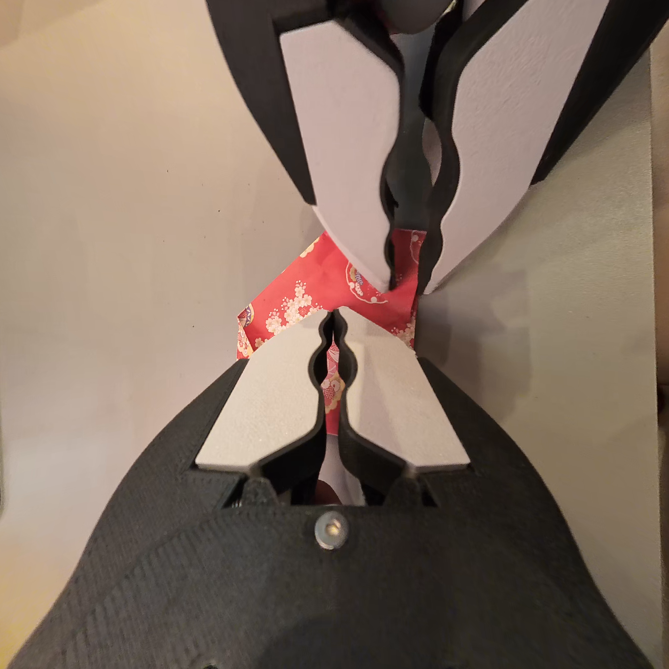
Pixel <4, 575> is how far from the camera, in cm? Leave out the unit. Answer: 21.9
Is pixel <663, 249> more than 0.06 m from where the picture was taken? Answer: Yep
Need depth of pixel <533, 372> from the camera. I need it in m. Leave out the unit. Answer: 0.123
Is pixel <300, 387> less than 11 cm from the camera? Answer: Yep
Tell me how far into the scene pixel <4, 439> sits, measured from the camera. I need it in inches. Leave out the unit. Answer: 8.5
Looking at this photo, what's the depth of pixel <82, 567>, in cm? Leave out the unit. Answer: 4.8
